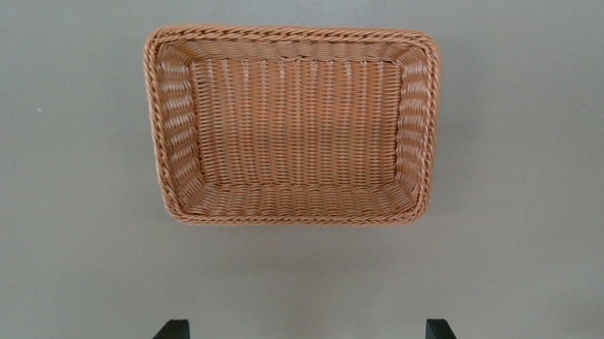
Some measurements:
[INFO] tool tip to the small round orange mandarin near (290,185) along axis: not in the image
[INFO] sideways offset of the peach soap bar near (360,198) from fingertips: not in view
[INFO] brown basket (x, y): (291,31)
